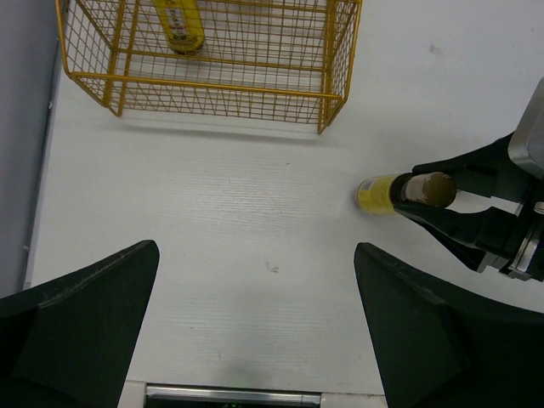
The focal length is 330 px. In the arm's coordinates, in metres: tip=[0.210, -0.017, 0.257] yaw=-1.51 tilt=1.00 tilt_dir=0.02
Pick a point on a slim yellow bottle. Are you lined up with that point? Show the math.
Slim yellow bottle: pixel (178, 14)
Spot straight below the gripper: (252, 249)
Gap right in the picture ≈ -0.073 m
Gap up in the picture ≈ 0.219 m
Picture right, in the arm's axes = (cos(yaw), sin(yaw)) = (cos(-1.51), sin(-1.51)) = (0.061, -0.998)
Picture up, in the arm's axes = (-sin(yaw), cos(yaw)) = (0.998, 0.061)
Move = gap right × picture right + gap up × picture up = -0.073 × (0.061, -0.998) + 0.219 × (0.998, 0.061) = (0.214, 0.086) m
Target = tip + move = (0.210, -0.017) + (0.214, 0.086) = (0.424, 0.069) m
Length of the move = √(0.214² + 0.086²) = 0.231 m
Lined up (within 0.02 m)? 0.231 ≥ 0.02, so no
